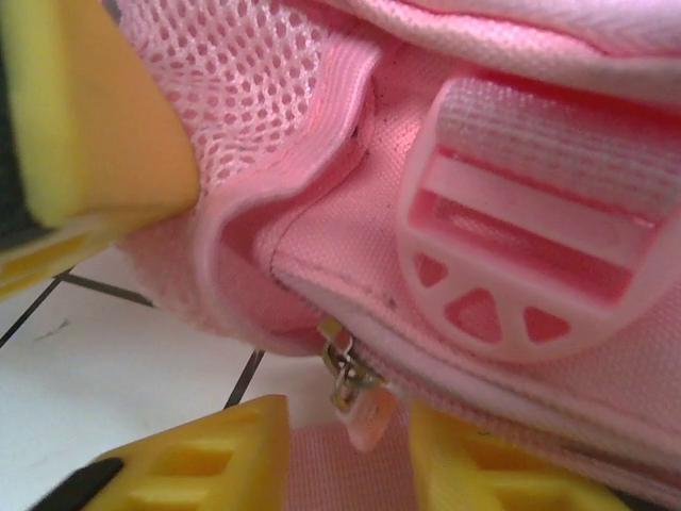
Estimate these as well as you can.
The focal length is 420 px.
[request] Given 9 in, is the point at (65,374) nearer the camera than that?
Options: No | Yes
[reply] Yes
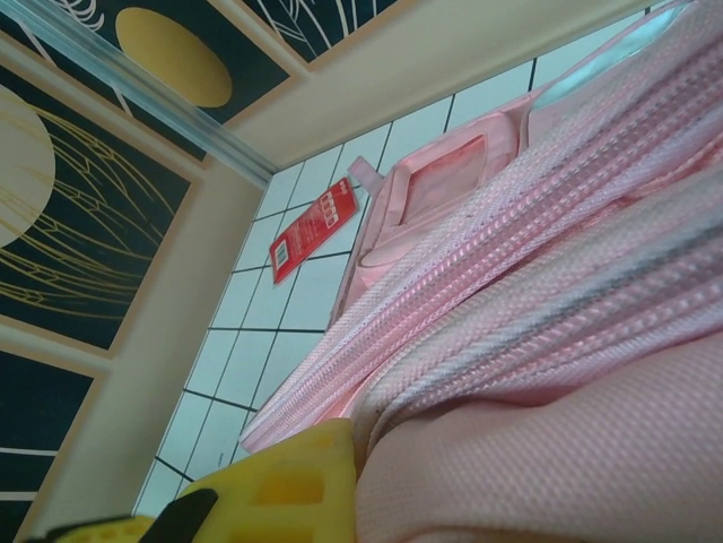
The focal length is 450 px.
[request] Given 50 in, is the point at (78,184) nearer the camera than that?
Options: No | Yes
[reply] Yes
